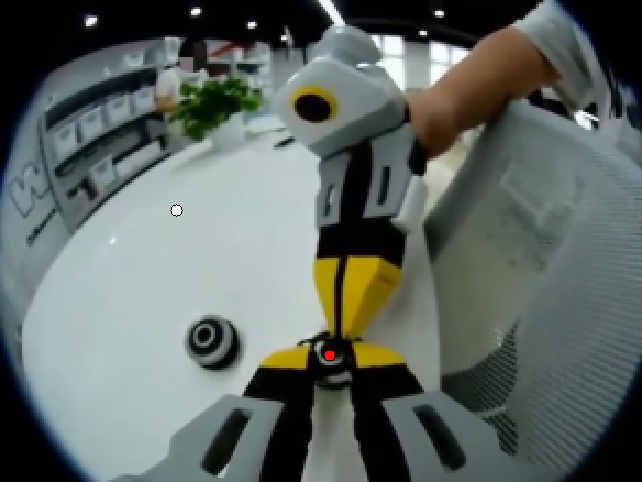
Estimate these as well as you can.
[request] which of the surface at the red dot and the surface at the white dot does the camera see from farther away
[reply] surface at the white dot
